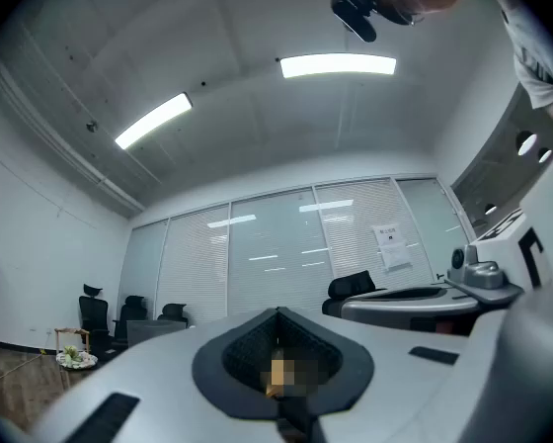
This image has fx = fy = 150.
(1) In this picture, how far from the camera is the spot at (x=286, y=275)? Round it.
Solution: ~4 feet
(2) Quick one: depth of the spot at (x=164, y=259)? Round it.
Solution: ~6 feet
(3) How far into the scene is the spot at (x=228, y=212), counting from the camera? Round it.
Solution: ~6 feet
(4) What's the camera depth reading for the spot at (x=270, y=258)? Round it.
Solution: ~5 feet
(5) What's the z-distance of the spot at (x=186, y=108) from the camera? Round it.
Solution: ~4 feet
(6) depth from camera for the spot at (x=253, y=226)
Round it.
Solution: ~5 feet
